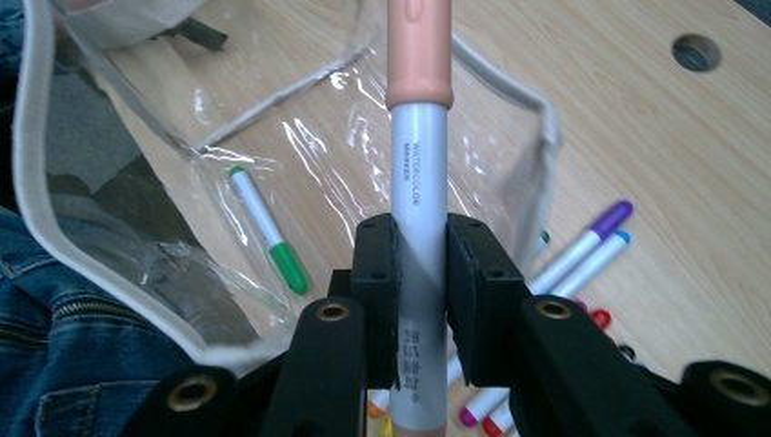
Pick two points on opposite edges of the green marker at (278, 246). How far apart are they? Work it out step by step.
Real span ≈ 13.2 cm
Opposite edges: (235, 168), (304, 293)
Span in the image = √((304 − 235)² + (293 − 168)²) = 143 px
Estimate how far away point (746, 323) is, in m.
0.326
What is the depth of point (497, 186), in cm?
36.8
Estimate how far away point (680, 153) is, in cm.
37.4
